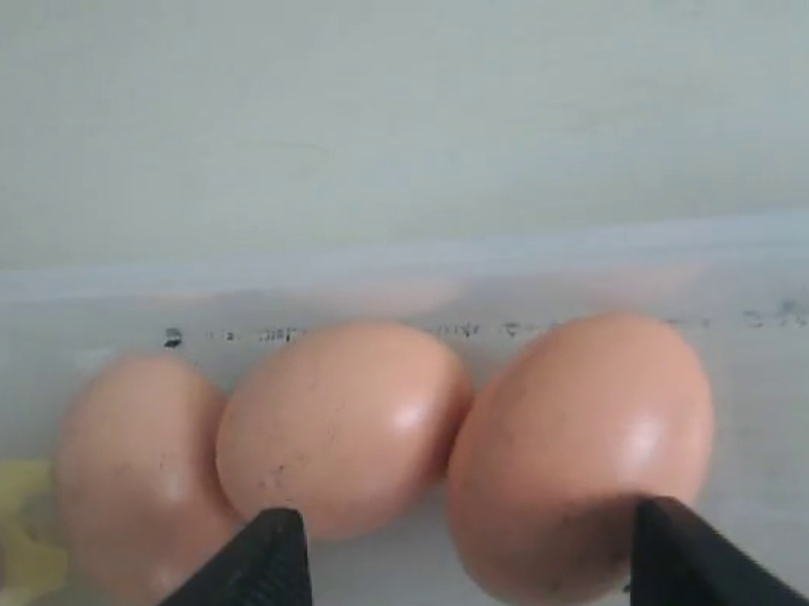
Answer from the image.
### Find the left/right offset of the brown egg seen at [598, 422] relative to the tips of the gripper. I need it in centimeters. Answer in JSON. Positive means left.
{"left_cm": -2.1}

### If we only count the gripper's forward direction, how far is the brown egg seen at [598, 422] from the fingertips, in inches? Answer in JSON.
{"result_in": 0.4}

